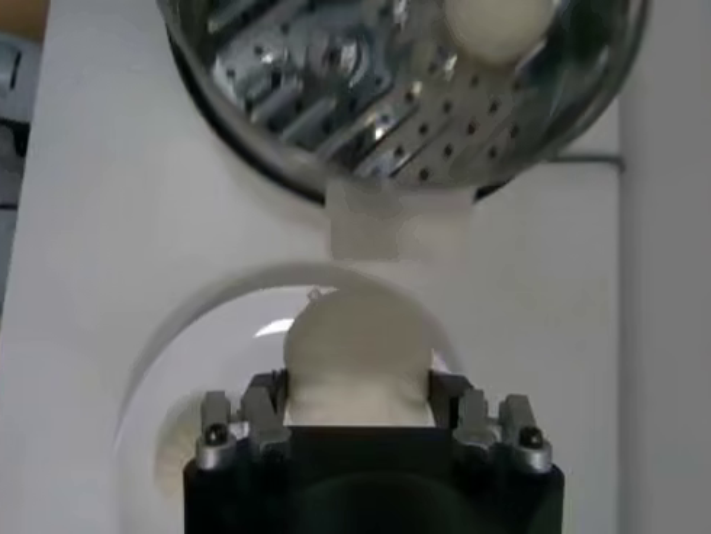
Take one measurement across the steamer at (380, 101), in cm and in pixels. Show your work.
Actual size ≈ 23.9 cm
Edge pixels: (196, 101), (611, 101)
Apparent size = 611 - 196 = 415 px
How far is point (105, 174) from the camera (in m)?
0.444
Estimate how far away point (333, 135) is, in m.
0.322
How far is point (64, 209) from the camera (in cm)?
43.5
